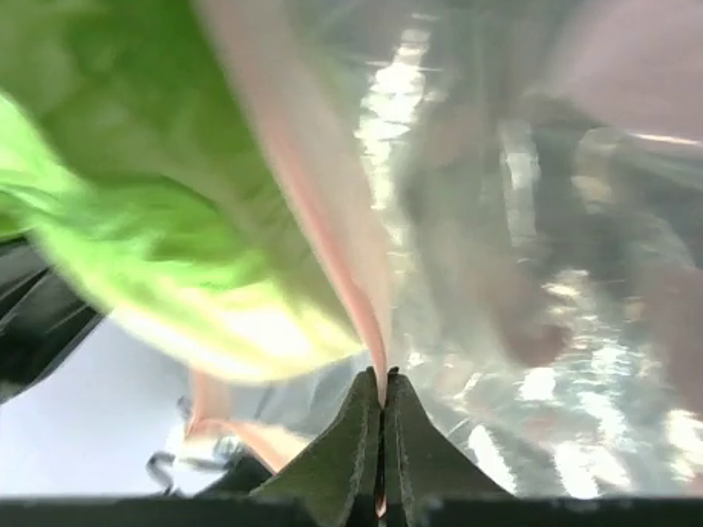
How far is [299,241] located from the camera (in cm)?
17.3

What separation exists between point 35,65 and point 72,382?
2.434ft

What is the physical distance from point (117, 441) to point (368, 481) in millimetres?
833

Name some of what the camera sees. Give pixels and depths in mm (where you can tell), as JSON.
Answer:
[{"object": "clear zip-top bag", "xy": [640, 239]}, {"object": "pink zipper", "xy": [304, 132], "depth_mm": 175}]

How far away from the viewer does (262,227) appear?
0.557 feet

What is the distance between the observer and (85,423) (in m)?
0.80

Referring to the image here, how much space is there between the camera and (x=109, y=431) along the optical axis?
818 mm

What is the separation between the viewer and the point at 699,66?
9.9cm

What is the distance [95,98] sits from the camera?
15.6 centimetres

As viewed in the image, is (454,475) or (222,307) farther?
(222,307)

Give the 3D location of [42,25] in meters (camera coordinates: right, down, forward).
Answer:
(-0.073, -0.056, 0.150)

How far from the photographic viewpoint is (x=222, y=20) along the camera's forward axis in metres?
0.17

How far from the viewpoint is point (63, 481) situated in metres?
0.78

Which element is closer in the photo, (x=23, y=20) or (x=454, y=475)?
(x=454, y=475)

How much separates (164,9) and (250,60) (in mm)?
25

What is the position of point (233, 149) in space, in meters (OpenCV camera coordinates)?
(-0.032, -0.031, 0.172)

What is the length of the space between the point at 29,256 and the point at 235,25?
9.3 centimetres
